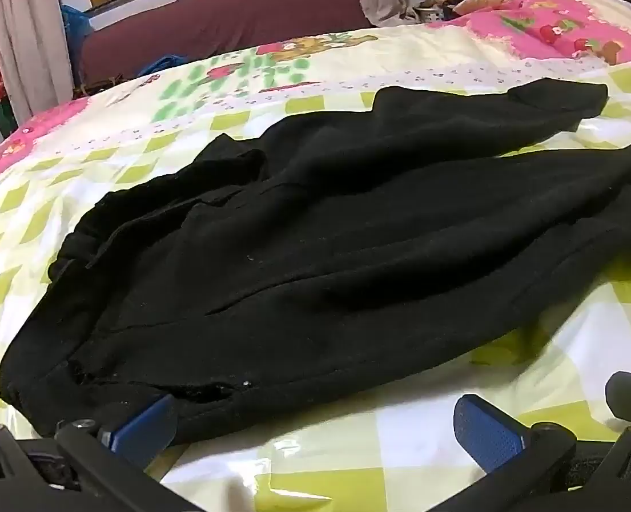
the surface at (133,255) depth (cm)	29.0
the surface at (256,195) z distance from camera (cm)	32.5
camera range to the surface at (439,409) (cm)	17.9
depth at the surface at (471,205) (cm)	29.1
closer: the surface at (170,167) or the surface at (515,334)	surface at (515,334)
the surface at (526,181) depth estimate (cm)	31.5
